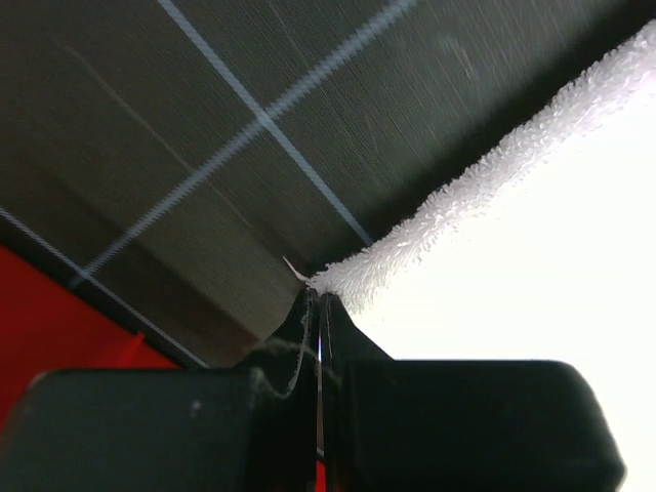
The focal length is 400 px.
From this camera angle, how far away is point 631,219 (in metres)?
0.126

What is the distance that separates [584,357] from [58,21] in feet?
0.706

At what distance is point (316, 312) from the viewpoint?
0.388 ft

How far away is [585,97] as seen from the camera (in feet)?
0.351

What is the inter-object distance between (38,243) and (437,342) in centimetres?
16.2

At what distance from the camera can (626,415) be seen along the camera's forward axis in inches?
7.29

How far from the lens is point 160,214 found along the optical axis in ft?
0.467

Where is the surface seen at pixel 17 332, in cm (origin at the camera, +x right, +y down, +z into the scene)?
(-10.5, 2.9, 13.5)

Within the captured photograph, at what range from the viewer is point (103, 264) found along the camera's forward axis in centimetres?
15.9

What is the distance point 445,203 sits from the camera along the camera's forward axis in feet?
0.420

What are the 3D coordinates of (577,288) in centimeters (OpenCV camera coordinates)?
(8.9, 1.4, 14.3)

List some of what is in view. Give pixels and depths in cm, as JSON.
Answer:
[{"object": "white towel", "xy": [533, 256], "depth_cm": 13.7}]

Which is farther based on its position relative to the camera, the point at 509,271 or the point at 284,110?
the point at 509,271

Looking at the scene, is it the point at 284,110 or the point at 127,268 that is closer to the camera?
the point at 284,110

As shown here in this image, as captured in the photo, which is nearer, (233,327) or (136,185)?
(136,185)

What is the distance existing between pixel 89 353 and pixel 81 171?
0.068 meters

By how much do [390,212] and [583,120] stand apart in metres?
0.060

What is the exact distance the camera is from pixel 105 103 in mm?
121
